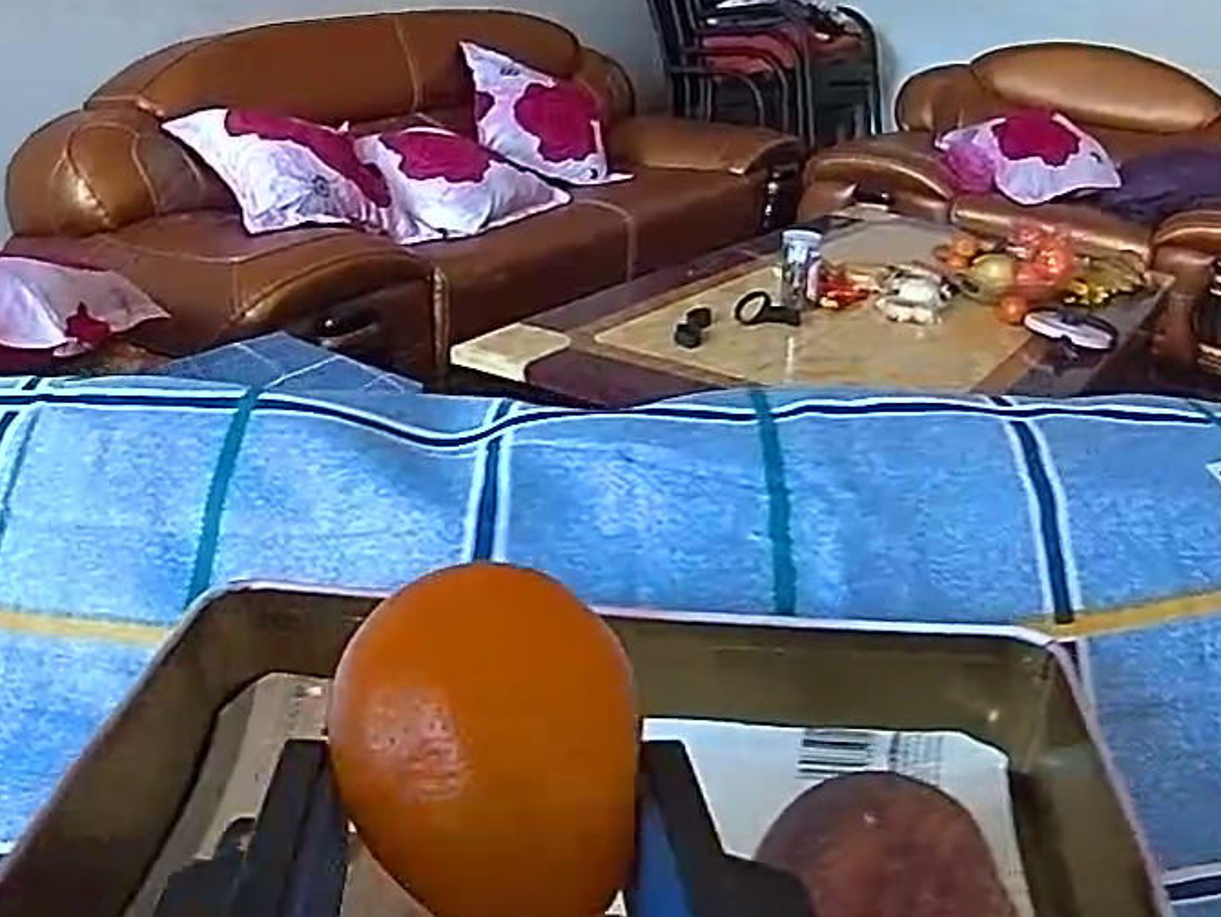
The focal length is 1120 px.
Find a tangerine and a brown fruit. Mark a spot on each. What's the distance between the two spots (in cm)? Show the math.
Tangerine: at (483, 721), depth: about 10.4 cm
Brown fruit: at (899, 877), depth: about 17.5 cm
Offset in the image plane: about 8.6 cm
Depth offset = 17.5 - 10.4 = 7.1 cm
Distance = sqrt(offset in the image plane^2 + depth offset^2) = sqrt(8.6^2 + 7.1^2) = 11.2 cm
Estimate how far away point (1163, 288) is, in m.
1.909
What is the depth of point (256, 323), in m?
1.915
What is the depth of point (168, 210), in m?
2.304
